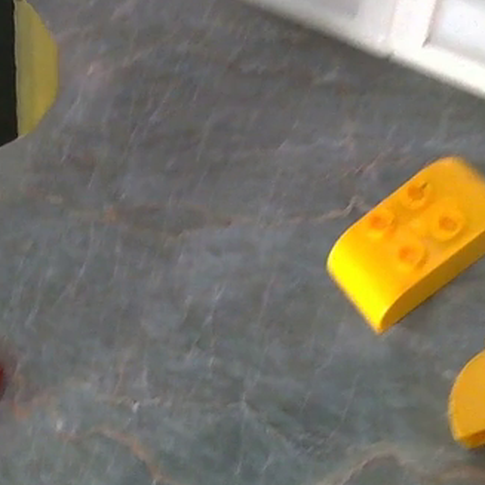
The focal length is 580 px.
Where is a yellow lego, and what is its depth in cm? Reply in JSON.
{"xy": [445, 218], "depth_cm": 19.0}
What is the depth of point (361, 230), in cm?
20.4
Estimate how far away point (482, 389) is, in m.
0.157
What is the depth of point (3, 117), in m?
0.148
